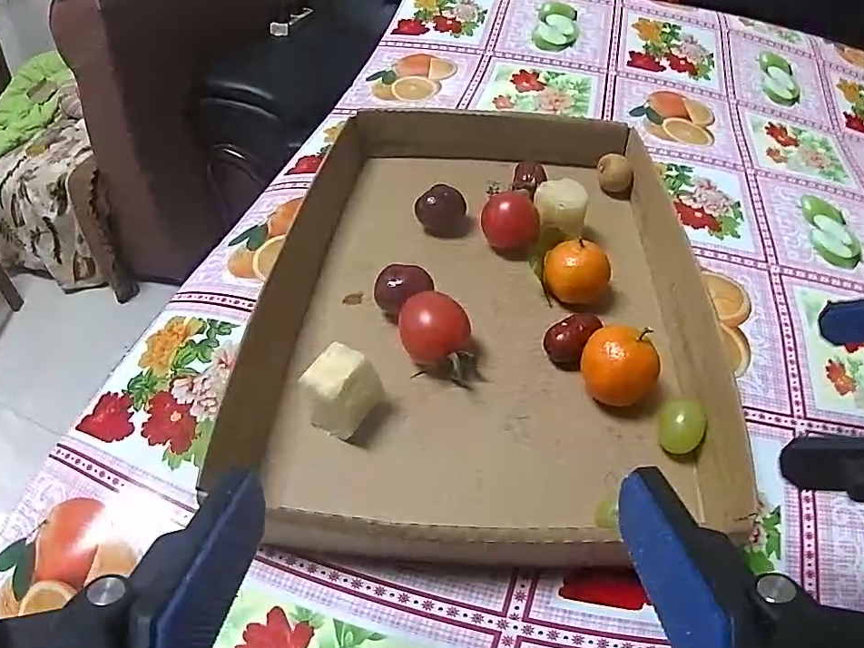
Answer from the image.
Prompt: What's the minimum gripper opening that fits around the tomato @ (511, 220) (centimeters)?
Response: ~3.3 cm

Prompt: Guess how far the tomato @ (511, 220) is from the lens. Use centimeters.
Response: ~30.0 cm

Prompt: How far does the camera sit from the cardboard tray @ (501, 470) (centimeters)?
Response: ~22.4 cm

Prompt: How far into the scene is the orange @ (616, 364), counting from the camera (centimeters)?
Response: ~22.7 cm

Prompt: What distance is there between the tomato @ (511, 220) and the orange @ (616, 364) (centimeters)?
Response: ~10.9 cm

